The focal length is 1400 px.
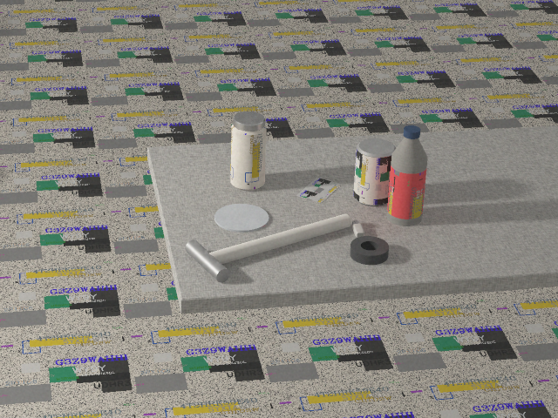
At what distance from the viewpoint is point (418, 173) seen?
2.515 metres

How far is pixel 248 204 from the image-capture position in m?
2.609

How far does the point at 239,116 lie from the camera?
2621mm

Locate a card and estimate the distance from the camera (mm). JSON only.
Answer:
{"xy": [318, 190], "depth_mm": 2673}

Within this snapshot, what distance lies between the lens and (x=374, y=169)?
2.583 m

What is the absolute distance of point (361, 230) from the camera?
2521 mm

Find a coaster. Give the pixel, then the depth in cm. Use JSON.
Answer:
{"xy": [241, 218], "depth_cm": 256.3}

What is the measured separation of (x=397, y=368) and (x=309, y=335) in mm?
259

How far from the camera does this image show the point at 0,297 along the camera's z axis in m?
3.754

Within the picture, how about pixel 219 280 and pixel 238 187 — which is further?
pixel 238 187

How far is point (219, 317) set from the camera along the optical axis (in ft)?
12.155

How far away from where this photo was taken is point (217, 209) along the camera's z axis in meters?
2.596

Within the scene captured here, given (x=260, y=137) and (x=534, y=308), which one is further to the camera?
(x=534, y=308)

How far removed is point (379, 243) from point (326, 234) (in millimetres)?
110

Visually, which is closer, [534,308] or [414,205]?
[414,205]

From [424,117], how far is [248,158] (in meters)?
2.282

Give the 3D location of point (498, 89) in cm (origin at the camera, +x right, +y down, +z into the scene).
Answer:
(79.2, -43.3, 504.9)

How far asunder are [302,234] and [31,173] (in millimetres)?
2055

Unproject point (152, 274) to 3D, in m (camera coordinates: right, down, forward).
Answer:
(-0.352, 0.183, 3.878)
